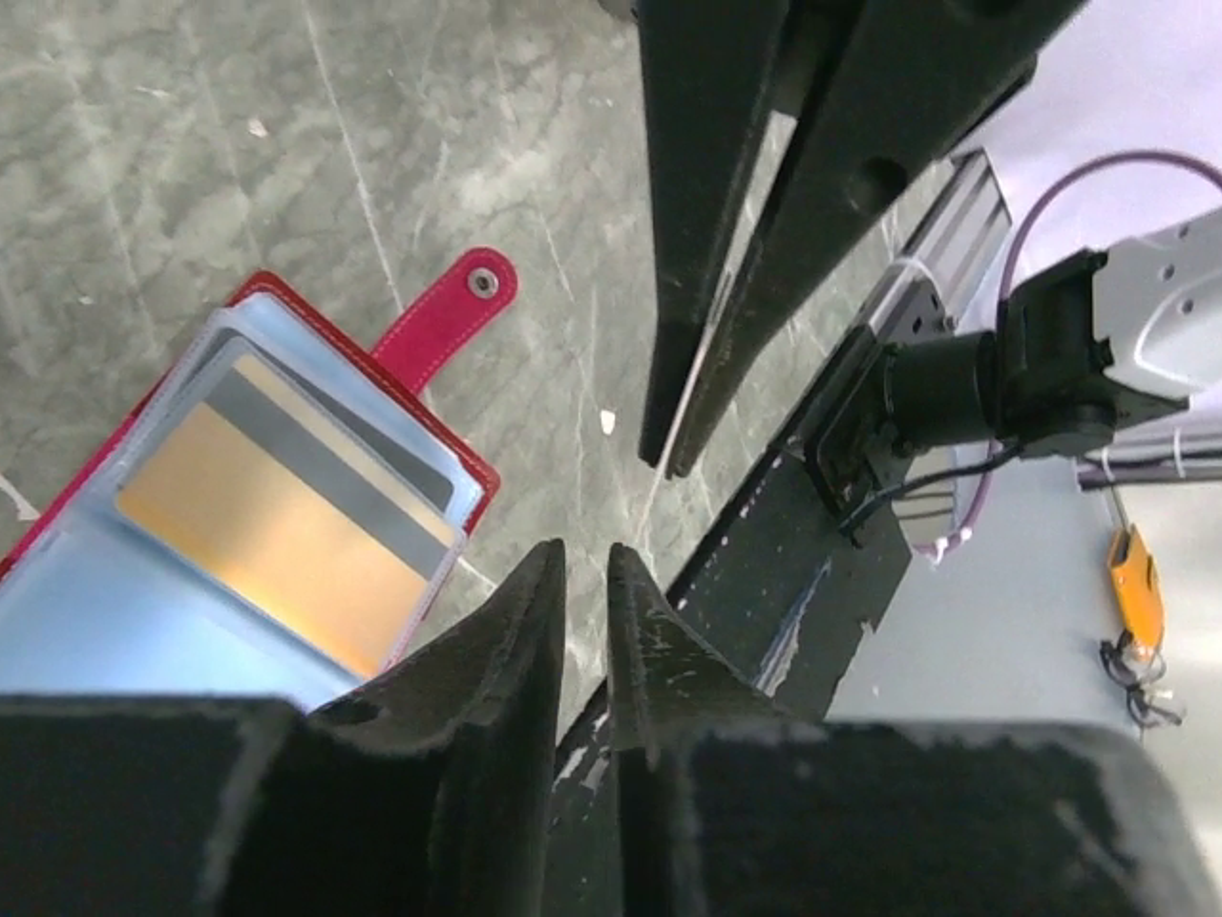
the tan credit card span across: 0.05 m.
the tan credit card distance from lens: 0.23 m.
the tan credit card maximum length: 0.09 m.
